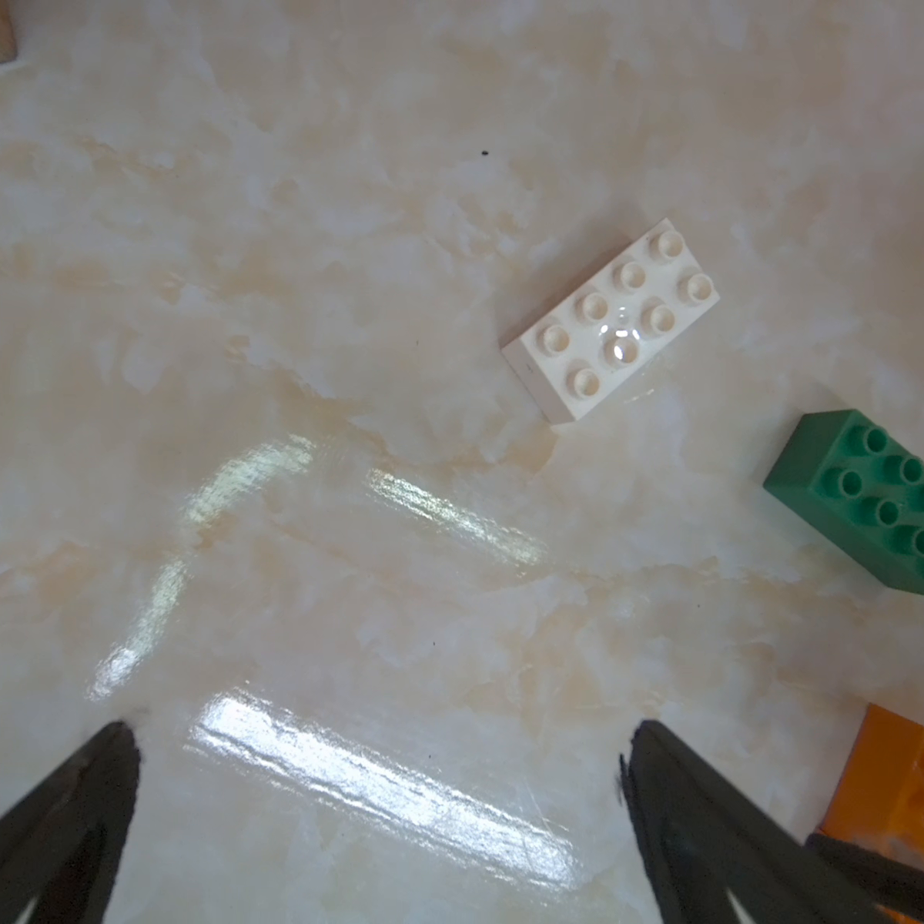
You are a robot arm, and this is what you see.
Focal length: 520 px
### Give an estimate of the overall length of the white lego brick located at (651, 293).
0.067 metres

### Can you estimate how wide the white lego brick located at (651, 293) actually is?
0.031 metres

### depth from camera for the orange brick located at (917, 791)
0.174 metres

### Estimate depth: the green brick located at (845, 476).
0.174 metres

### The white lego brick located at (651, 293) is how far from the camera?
0.169 metres

